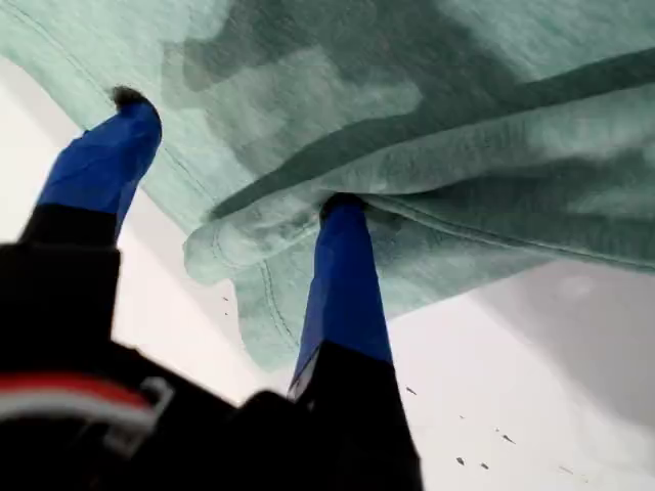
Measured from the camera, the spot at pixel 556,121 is 11 centimetres away.
